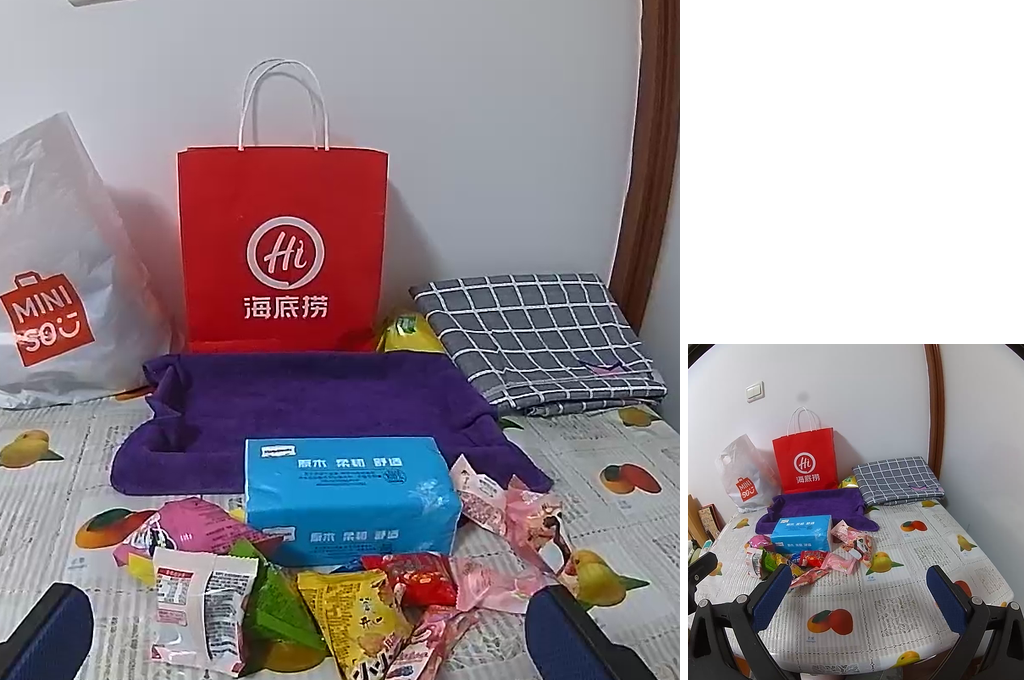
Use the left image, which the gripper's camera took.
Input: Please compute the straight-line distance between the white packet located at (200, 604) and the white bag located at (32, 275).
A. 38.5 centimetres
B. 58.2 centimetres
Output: A.
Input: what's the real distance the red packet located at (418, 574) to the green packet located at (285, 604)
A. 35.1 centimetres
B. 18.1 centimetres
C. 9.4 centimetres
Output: C.
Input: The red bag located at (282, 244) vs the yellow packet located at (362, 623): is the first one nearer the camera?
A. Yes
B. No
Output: B.
